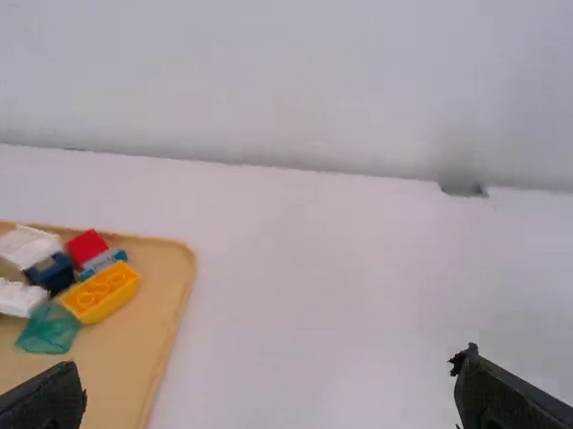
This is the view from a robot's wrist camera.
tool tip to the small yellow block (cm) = 29.2
